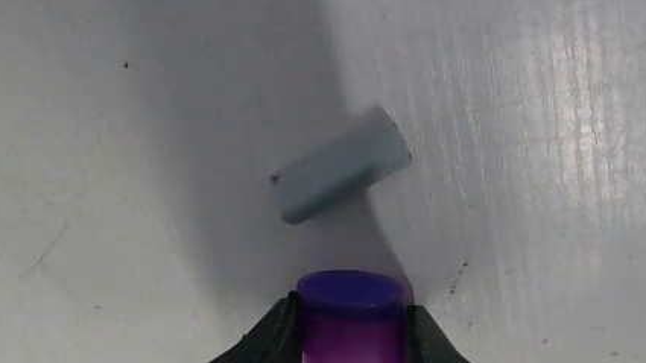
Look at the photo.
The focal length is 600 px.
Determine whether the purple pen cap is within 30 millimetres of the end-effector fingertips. yes
